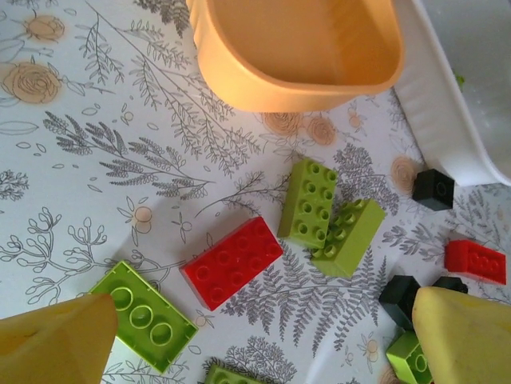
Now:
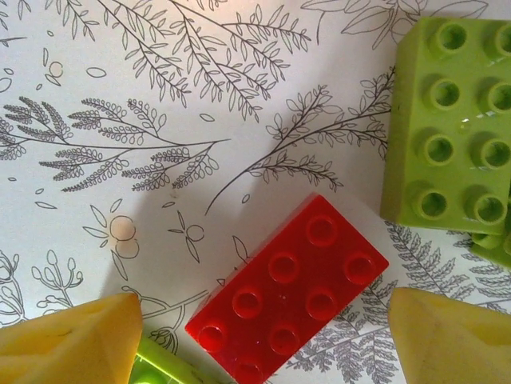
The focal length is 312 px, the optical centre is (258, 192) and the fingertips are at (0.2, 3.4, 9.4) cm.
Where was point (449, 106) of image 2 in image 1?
[312, 192]
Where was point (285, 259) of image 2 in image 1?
[244, 240]
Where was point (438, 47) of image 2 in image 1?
[310, 170]
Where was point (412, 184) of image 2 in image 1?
[296, 220]
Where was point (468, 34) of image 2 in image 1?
[319, 169]
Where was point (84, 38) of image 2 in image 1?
[150, 107]
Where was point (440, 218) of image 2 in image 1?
[305, 235]
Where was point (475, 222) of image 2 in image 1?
[315, 239]
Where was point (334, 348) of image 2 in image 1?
[246, 303]
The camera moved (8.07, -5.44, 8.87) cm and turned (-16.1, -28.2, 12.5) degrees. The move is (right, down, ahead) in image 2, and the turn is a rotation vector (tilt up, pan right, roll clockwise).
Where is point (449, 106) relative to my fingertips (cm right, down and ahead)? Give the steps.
Same point in image 1: (312, 192)
Lens distortion: small
Without the rotation = (312, 192) rotated by (16.1, 28.2, -12.5) degrees = (497, 52)
Shift in y = 52 − 106 = -54 px
Pixels from centre = 52 − 192 = -140 px
Depth = (focal length × move down − pixels from centre × move ahead) / shift = (312 × (-5.44) − (-140) × 8.87) / (-54) = (-1697.28 − (-1241.8)) / (-54) = -455.48 / (-54) = 8.4 cm
Right of the camera = (x − centre x) × depth / focal length = (449 − 258) × 8.4 / 312 = 5.1 cm
Down from the camera = (y − centre y) × depth / focal length = (106 − 192) × 8.4 / 312 = -2.3 cm
From the fingertips = (right, down, depth) − fingertips = (5.1, -2.3, 8.4) − (0.2, 3.4, 9.4) = (4.9, -5.7, -1.0) cm
Between the fingers? no
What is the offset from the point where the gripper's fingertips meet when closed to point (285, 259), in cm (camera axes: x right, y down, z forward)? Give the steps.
Same point in image 1: (244, 240)
Lens distortion: small
Without the rotation = (244, 240) rotated by (16.1, 28.2, -12.5) degrees = (409, 135)
Shift in x = 409 − 285 = 124 px
Pixels from centre = 409 − 258 = 151 px
Depth = (focal length × move right − pixels from centre × move ahead) / shift = (312 × 8.07 − 151 × 8.87) / 124 = (2517.84 − 1339.37) / 124 = 1178.47 / 124 = 9.5 cm
Right of the camera = (x − centre x) × depth / focal length = (285 − 258) × 9.5 / 312 = 0.8 cm
Down from the camera = (y − centre y) × depth / focal length = (259 − 192) × 9.5 / 312 = 2.0 cm
From the fingertips = (right, down, depth) − fingertips = (0.8, 2.0, 9.5) − (0.2, 3.4, 9.4) = (0.6, -1.4, 0.1) cm
Between the fingers? maybe
